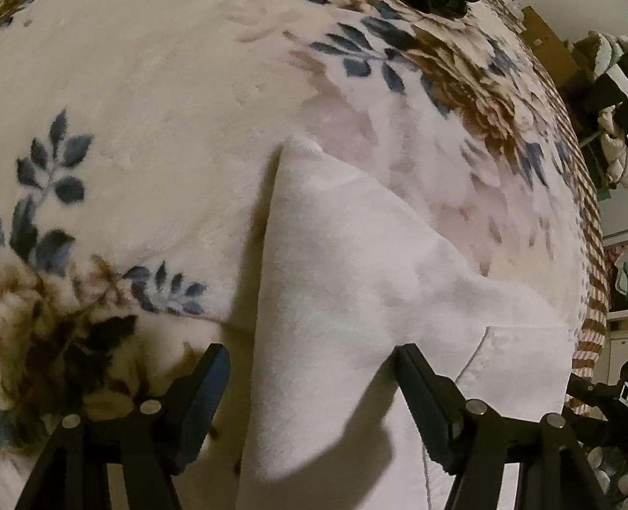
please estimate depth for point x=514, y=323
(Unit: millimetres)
155 millimetres
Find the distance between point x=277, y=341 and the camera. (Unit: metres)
0.113 metres
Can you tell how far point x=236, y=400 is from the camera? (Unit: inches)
5.5 inches
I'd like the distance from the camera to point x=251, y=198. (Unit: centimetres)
15.1 centimetres
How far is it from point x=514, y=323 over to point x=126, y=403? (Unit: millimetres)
233 millimetres
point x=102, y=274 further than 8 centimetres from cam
yes
